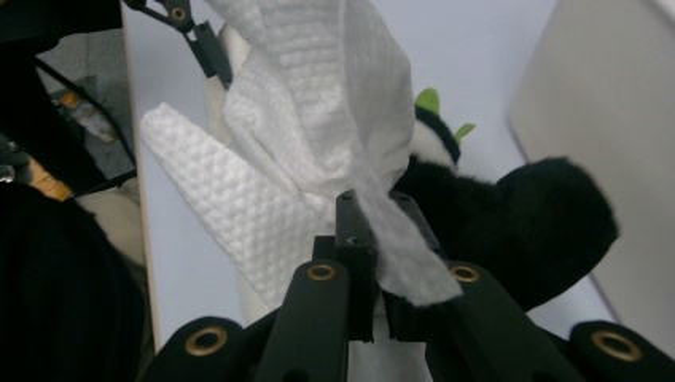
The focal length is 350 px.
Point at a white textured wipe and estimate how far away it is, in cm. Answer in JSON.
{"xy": [319, 113], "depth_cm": 11.3}
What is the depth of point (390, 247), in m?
0.08
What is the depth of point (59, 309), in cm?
30.0
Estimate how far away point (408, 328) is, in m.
0.07
